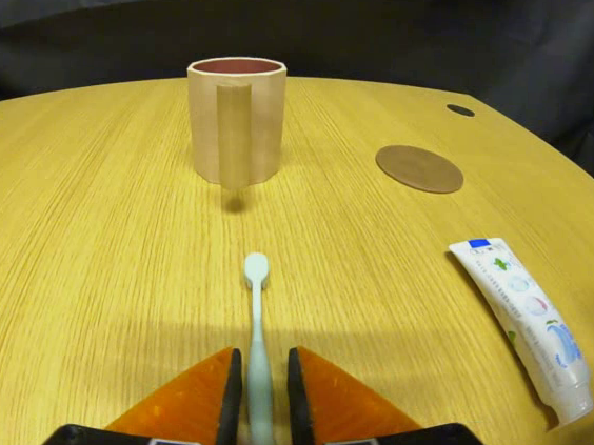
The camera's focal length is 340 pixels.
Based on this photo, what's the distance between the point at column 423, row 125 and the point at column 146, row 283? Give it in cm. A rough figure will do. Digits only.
41
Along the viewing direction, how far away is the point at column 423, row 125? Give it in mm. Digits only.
424
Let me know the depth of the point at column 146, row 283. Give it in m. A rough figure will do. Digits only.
0.18
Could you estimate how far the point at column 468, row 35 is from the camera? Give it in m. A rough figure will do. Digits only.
0.52
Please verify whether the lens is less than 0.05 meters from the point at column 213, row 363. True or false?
false
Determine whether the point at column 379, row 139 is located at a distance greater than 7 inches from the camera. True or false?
true
